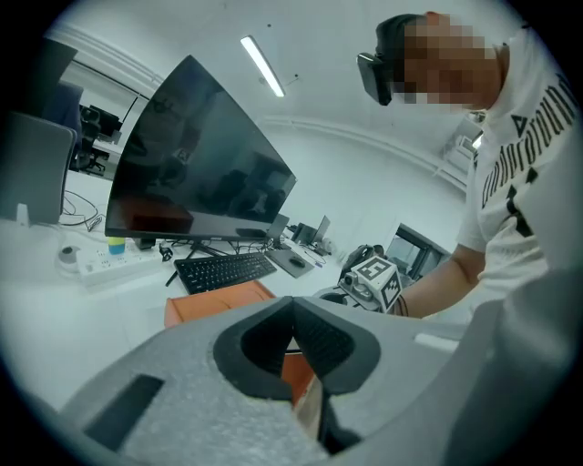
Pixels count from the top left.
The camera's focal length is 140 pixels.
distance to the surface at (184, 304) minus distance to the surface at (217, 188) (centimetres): -15
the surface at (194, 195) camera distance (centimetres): 29
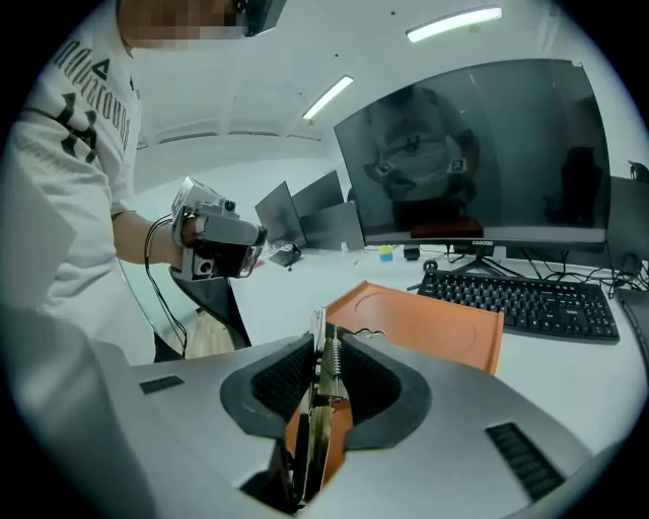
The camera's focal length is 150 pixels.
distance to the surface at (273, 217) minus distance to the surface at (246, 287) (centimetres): 29
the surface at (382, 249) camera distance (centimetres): 49
